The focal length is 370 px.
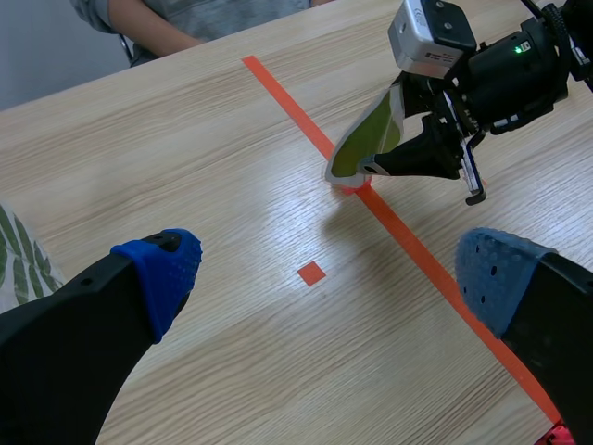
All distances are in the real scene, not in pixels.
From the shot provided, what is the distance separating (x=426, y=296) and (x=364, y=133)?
0.514 ft

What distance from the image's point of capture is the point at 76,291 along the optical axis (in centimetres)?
7.2

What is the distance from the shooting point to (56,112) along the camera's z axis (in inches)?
17.38

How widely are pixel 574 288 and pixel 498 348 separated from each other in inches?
10.98

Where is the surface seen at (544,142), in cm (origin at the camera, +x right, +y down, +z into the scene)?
(28.8, -10.3, 42.6)

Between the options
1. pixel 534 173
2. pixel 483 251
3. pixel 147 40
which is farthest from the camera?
pixel 147 40

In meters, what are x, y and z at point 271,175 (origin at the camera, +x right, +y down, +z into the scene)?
(-0.030, -0.059, 0.397)

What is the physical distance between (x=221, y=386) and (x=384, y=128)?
25.3 centimetres

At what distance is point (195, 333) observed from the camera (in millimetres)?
314

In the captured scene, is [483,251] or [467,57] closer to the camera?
[483,251]

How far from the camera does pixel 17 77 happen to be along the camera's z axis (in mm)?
808

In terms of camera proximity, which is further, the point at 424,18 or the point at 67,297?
the point at 424,18

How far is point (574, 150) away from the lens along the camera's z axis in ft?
1.379

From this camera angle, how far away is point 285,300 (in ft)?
1.081

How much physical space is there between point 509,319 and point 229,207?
316 millimetres

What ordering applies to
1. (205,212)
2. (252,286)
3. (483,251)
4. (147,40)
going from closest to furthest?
(483,251), (252,286), (205,212), (147,40)

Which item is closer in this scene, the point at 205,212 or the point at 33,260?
the point at 33,260

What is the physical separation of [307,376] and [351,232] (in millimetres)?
143

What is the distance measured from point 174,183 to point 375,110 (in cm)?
22.3

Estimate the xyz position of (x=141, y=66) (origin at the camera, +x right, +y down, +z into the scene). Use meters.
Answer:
(-0.212, -0.219, 0.484)

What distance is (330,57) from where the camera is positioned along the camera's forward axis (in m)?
0.497

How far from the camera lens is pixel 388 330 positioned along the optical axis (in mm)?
317

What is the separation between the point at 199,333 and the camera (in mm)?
315
